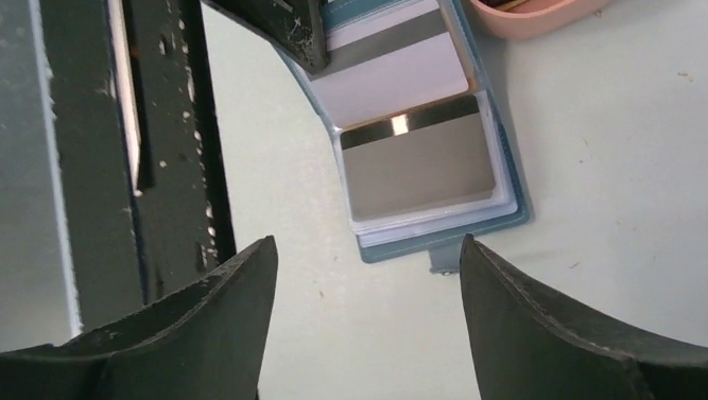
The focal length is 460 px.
> Which sits further from the lens, the point at 48,109 or the point at 376,327? Answer in a sentence.
From the camera's viewpoint, the farther of the point at 376,327 and the point at 48,109 is the point at 48,109.
> What's the depth to the point at 178,361? I need it in cm. Answer in a sentence.
Measured from the camera, the point at 178,361 is 7.4 centimeters away.
> Estimate how far from the lens the point at 402,121 is. I need it in cm. Answer in a sentence.
The camera sees the point at 402,121 at a depth of 26.5 centimeters.
> Which of the point at 601,296 and the point at 98,68 is the camera farther from? Answer in a sentence.
Of the point at 601,296 and the point at 98,68, the camera is farther from the point at 98,68.
> Could you check if the point at 587,22 is closer to the camera than 45 centimeters? Yes or no?
Yes.
